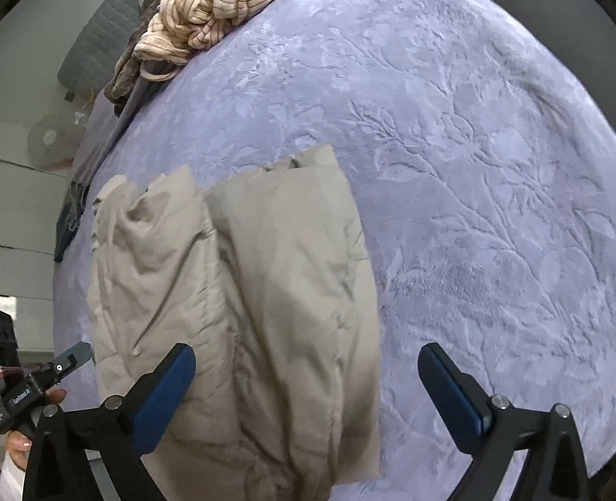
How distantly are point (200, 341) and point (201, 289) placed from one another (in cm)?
2.7

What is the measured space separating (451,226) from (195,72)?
1.778ft

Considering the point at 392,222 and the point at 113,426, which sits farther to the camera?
the point at 392,222

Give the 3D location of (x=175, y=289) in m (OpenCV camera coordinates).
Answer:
(-0.070, 0.020, 0.127)

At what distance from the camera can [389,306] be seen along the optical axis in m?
0.161

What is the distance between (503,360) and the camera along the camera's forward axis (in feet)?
0.388

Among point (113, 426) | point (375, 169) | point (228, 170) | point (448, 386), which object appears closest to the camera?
point (113, 426)

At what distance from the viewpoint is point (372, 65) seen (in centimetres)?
21.7

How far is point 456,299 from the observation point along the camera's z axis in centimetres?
14.2

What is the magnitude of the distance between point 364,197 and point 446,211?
59mm

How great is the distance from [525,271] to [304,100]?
0.255 m

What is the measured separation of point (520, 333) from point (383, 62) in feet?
0.869

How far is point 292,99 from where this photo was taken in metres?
0.263

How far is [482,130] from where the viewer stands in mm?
159

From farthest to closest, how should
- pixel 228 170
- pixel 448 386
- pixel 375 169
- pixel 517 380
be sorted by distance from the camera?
pixel 228 170, pixel 375 169, pixel 517 380, pixel 448 386

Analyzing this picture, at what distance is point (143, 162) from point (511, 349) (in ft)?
1.883

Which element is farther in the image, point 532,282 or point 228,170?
point 228,170

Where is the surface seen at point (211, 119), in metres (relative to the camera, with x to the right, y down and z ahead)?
(-0.139, -0.193, 0.334)

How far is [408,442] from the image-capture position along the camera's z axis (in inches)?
5.09

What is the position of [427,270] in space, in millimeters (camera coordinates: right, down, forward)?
(74, 12, 153)

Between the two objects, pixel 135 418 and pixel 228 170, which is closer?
pixel 135 418

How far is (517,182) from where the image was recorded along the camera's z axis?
141mm

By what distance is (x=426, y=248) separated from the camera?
6.18 inches
